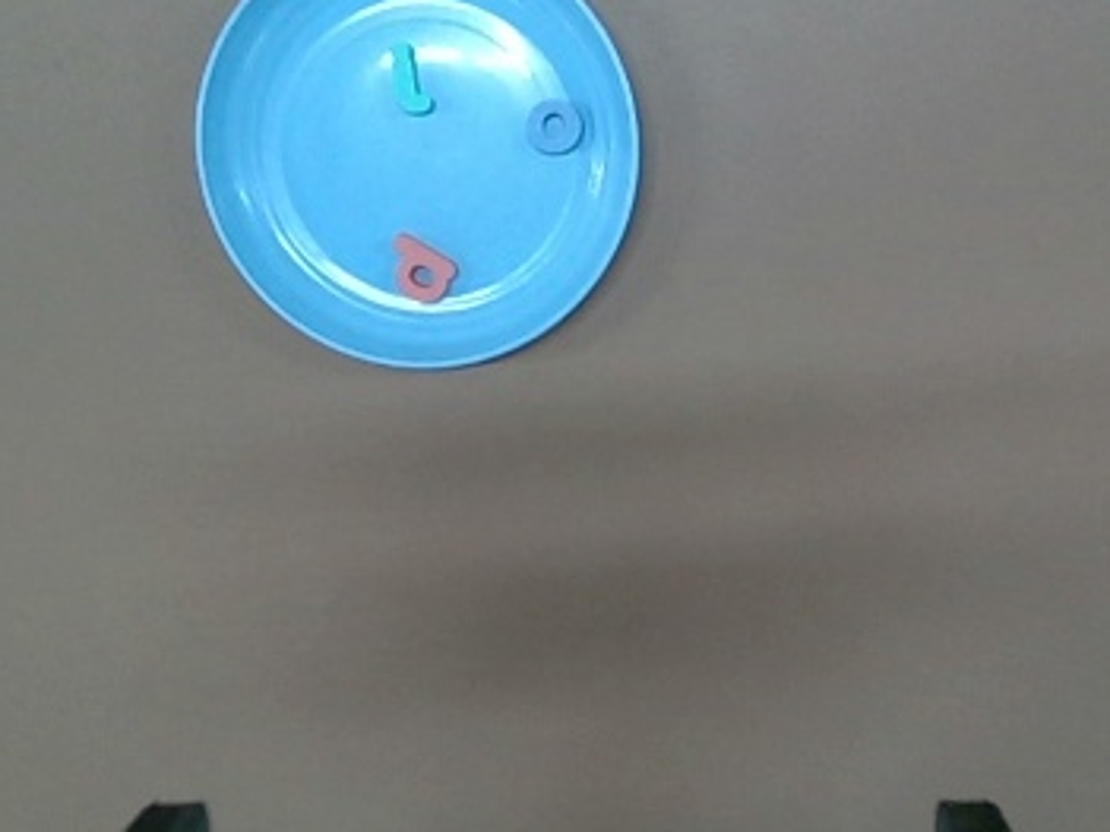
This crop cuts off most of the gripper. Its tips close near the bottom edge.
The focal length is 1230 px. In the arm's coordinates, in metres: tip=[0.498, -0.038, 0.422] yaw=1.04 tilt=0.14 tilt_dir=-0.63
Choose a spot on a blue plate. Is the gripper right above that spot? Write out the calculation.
Blue plate: pixel (415, 115)
Going straight down, the gripper lands at: (645, 288)
Offset right in the image ≈ -0.103 m
Offset up in the image ≈ 0.083 m
Image right, in the arm's axes = (cos(yaw), sin(yaw)) = (cos(1.04), sin(1.04)) = (0.506, 0.862)
Image up, in the arm's axes = (-sin(yaw), cos(yaw)) = (-0.862, 0.506)
Move = offset right · image right + offset up · image up = -0.103 · (0.506, 0.862) + 0.083 · (-0.862, 0.506) = (-0.124, -0.047) m
New position = tip + move = (0.498, -0.038) + (-0.124, -0.047) = (0.374, -0.085) m
Length of the move = √((-0.124)² + (-0.047)²) = 0.133 m
Lined up (within 0.02 m)? 0.133 ≥ 0.02, so no
